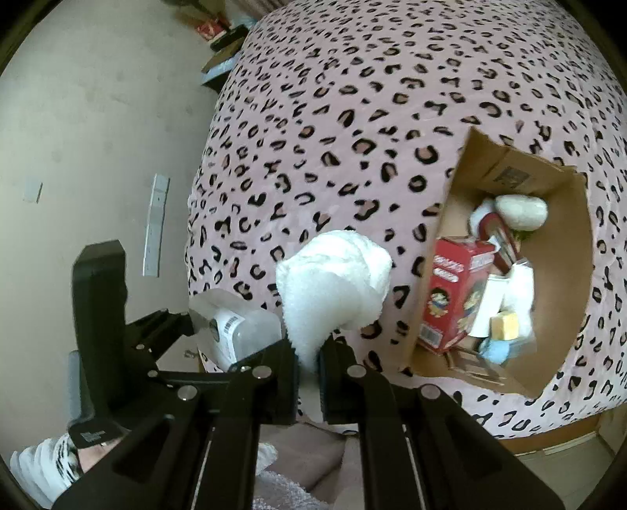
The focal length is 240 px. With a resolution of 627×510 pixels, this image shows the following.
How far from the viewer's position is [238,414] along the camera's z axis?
0.177 feet

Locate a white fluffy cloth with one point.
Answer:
(333, 286)

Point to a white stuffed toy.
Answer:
(521, 212)

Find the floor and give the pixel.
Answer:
[98, 137]

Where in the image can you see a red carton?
(451, 290)

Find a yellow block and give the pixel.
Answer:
(503,326)

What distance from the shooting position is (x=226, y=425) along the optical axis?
50 millimetres

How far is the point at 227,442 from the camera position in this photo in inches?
1.73

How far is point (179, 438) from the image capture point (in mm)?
44

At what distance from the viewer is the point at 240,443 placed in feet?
0.146
